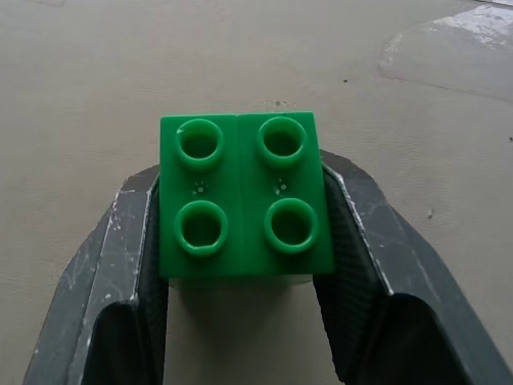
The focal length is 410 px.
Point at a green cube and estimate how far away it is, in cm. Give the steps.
Location: (244, 212)
Edge pixels: (160, 200), (324, 196)
Apparent size = √((324 - 160)² + (200 - 196)²) = 164 px
Real size ≈ 3.1 cm
Distance from the camera = focal length · real size / apparent size = 410 · 3.1 / 164 = 7.8 cm
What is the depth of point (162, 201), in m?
0.077
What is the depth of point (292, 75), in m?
0.134
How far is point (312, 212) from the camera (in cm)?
7.2
